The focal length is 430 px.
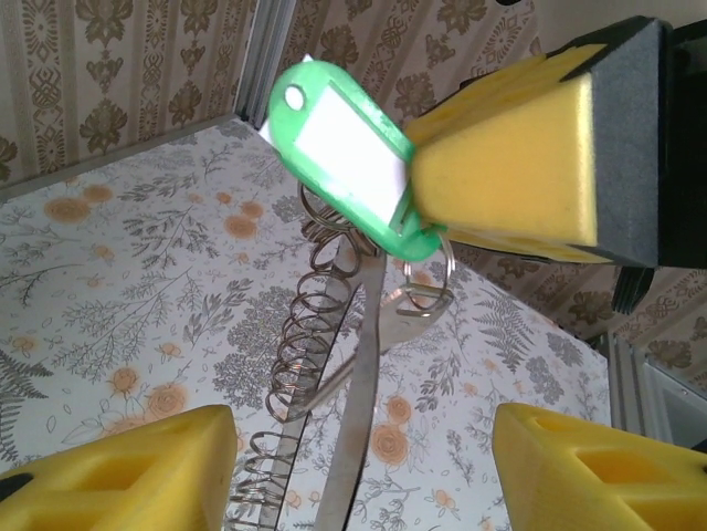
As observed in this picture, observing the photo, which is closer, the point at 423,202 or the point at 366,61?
the point at 423,202

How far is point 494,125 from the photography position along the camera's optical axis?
0.085m

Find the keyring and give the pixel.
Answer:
(294, 350)

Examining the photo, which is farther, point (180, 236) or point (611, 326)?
point (611, 326)

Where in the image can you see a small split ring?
(450, 264)

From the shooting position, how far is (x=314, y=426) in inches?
15.33

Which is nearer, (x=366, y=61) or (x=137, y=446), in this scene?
(x=137, y=446)

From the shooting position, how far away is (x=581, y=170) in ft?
0.275

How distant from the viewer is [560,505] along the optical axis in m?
0.065

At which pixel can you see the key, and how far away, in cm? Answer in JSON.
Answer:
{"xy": [343, 148], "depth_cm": 7.9}

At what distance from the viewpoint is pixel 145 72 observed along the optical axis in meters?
0.536

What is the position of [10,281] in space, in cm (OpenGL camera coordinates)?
(-30.1, -1.3, -37.0)

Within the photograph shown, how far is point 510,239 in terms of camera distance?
0.095 metres

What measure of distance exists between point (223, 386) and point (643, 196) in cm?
36.0

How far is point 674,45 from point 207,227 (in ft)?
1.572

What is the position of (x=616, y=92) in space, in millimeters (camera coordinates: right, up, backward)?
(53, 36, -87)

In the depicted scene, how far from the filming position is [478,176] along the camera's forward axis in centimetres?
8.7

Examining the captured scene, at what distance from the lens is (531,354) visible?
58.8 centimetres

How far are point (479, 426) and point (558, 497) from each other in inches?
17.13

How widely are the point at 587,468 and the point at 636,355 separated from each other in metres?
0.752
